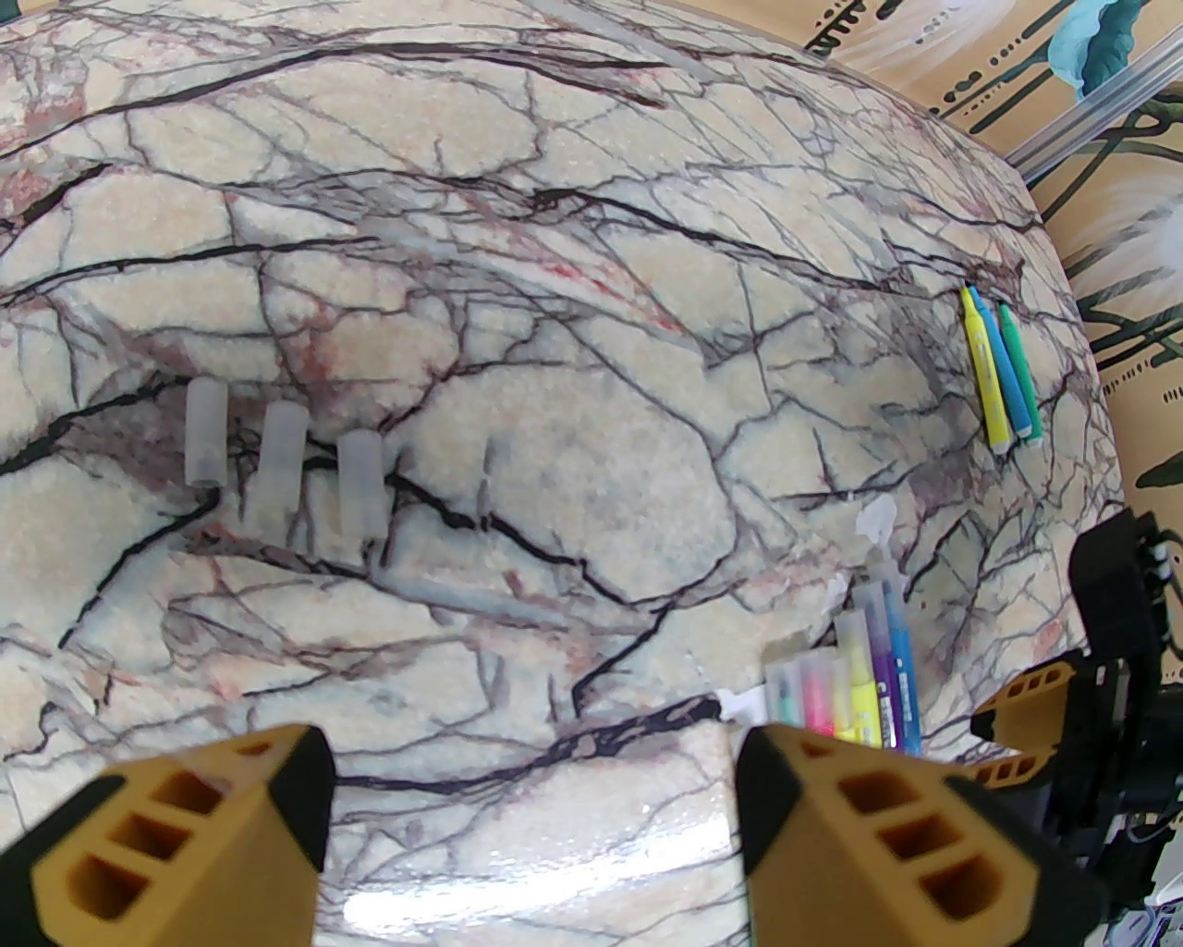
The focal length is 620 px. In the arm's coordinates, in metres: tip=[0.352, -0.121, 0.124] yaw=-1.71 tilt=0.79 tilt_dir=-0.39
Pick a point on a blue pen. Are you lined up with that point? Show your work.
Blue pen: at (1020, 419)
Where the gripper would land if lowered vertically: (423, 682)
Error right in the picture ~ 0.401 m
Error up in the picture ~ 0.134 m
Picture right, in the arm's axes = (cos(yaw), sin(yaw)) = (cos(-1.71), sin(-1.71)) = (-0.139, -0.990)
Picture up, in the arm's axes = (-sin(yaw), cos(yaw)) = (0.990, -0.139)
Move = error right * picture right + error up * picture up = 0.401 * (-0.139, -0.990) + 0.134 * (0.990, -0.139) = (0.077, -0.416) m
Target = tip + move = (0.352, -0.121) + (0.077, -0.416) = (0.429, -0.537) m
Distance to move = sqrt(0.077**2 + (-0.416)**2) = 0.423 m
Lined up (within 0.02 m)? 0.423 >= 0.02, so no
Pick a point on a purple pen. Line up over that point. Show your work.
Purple pen: at (869, 596)
Where the gripper would land if lowered vertically: (423, 682)
Error right in the picture ~ 0.199 m
Error up in the picture ~ 0.024 m
Picture right, in the arm's axes = (cos(yaw), sin(yaw)) = (cos(-1.71), sin(-1.71)) = (-0.139, -0.990)
Picture up, in the arm's axes = (-sin(yaw), cos(yaw)) = (0.990, -0.139)
Move = error right * picture right + error up * picture up = 0.199 * (-0.139, -0.990) + 0.024 * (0.990, -0.139) = (-0.004, -0.200) m
Target = tip + move = (0.352, -0.121) + (-0.004, -0.200) = (0.348, -0.321) m
Distance to move = sqrt((-0.004)**2 + (-0.200)**2) = 0.200 m
Lined up before the move (within 0.02 m)? 0.200 >= 0.02, so no
